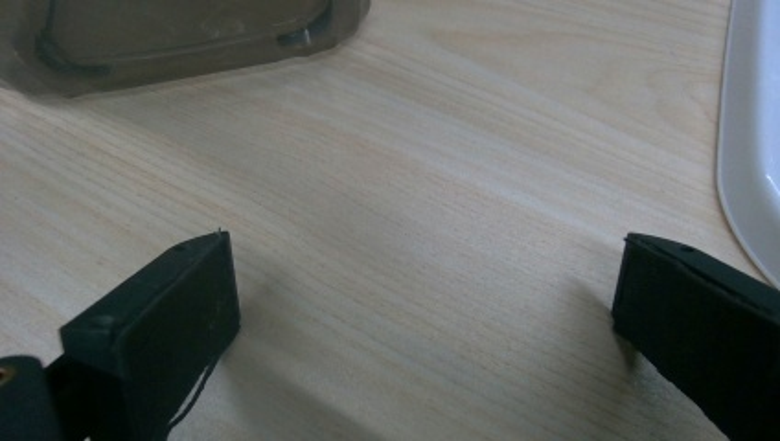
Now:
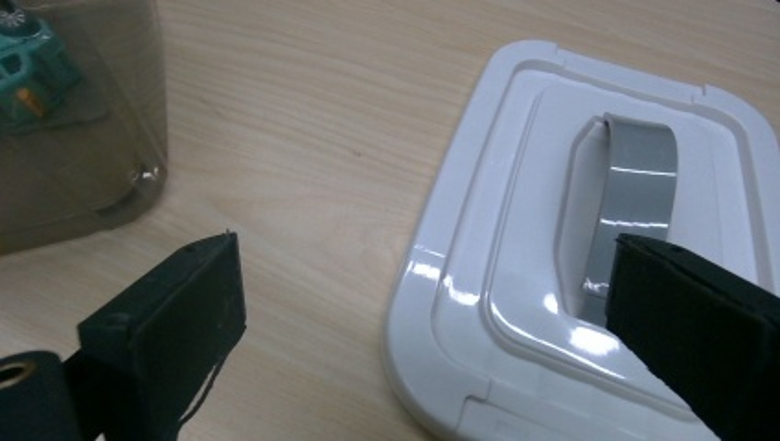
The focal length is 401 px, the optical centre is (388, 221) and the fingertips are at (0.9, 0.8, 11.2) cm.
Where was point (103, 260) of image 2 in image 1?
[298, 94]
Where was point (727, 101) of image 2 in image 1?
out of view
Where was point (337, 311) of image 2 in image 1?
[643, 172]
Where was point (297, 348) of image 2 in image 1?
[597, 215]
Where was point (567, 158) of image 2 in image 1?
out of view
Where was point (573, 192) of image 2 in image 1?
out of view
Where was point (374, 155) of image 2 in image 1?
out of view
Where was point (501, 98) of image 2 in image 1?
out of view
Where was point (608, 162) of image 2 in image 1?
out of view
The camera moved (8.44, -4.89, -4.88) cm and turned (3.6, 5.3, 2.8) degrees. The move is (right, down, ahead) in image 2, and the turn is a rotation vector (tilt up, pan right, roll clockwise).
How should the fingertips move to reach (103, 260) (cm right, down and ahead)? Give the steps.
Match in image 1: (298, 94)
Lens distortion: small
With the camera's turn undone = (298, 94) rotated by (-3.6, -5.3, -2.8) degrees = (254, 124)
Disparity in x = 254 − 103 = 151 px
Pixels from centre = 254 − 388 = -134 px
Depth = (focal length × move right − pixels from centre × move ahead) ÷ disparity = (401 × 8.44 − (-134) × (-4.88)) ÷ 151 = (3384.44 − 653.92) ÷ 151 = 2730.52 ÷ 151 = 18.1 cm
Right of the camera = (x − centre x) × depth ÷ focal length = (103 − 388) × 18.1 ÷ 401 = -12.9 cm
Down from the camera = (y − centre y) × depth ÷ focal length = (260 − 221) × 18.1 ÷ 401 = 1.8 cm
From the fingertips = (right, down, depth) − fingertips = (-12.9, 1.8, 18.1) − (0.9, 0.8, 11.2) = (-13.8, 1.0, 6.9) cm
Between the fingers? no
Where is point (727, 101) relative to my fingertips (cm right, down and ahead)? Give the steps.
Match in image 1: out of view, so can't triangulate
Estimated depth ≈ 23.7 cm
Right of the camera ≈ 20.3 cm
Down from the camera ≈ -7.2 cm
From the fingertips = (right, down, depth) − fingertips = (20.3, -7.2, 23.7) − (0.9, 0.8, 11.2) = (19.4, -8.0, 12.5) cm
Between the fingers? no
